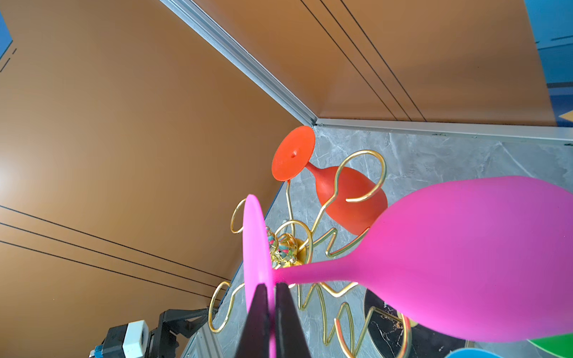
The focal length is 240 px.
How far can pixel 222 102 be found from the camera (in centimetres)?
72.8

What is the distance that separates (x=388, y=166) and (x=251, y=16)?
46.0cm

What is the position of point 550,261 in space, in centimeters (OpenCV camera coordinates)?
(11.1, 3.2, 11.1)

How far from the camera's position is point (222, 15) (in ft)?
1.940

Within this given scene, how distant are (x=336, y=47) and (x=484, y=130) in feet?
1.031

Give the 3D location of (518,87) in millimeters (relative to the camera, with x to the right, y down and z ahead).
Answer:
(347, -131, 372)

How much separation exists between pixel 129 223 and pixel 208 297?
370 mm

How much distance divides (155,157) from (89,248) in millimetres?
281

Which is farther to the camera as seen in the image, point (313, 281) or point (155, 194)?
point (155, 194)

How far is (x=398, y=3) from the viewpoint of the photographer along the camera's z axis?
0.337m

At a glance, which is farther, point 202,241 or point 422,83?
point 202,241

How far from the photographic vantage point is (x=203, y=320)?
42.4 cm

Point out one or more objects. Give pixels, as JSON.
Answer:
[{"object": "upside-down pink wine glass", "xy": [474, 259]}]

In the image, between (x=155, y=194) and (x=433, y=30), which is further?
(x=155, y=194)

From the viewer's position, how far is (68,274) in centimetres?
62.1

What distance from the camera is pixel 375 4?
1.173 feet

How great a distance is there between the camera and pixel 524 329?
4.54 inches

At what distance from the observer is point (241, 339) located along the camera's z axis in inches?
2.76
